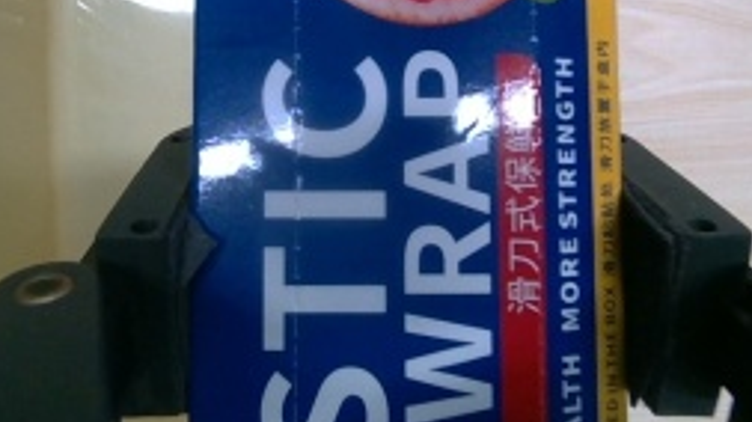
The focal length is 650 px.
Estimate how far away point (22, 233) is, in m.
0.236
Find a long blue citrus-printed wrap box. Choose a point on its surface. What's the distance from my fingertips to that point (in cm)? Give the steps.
Where the fingertips would meet: pixel (382, 171), depth ≈ 11.4 cm
Long blue citrus-printed wrap box: pixel (408, 319), depth ≈ 7.7 cm
Forward = object depth - fingertip depth = 7.7 - 11.4 = -3.7 cm
Right of the fingertips ≈ 0.0 cm
Down from the fingertips ≈ 1.5 cm
Distance = √(forward² + right² + down²) = √((-3.7)² + 0.0² + 1.5²) = 4.0 cm
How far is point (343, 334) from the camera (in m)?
0.076
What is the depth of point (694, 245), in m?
0.069
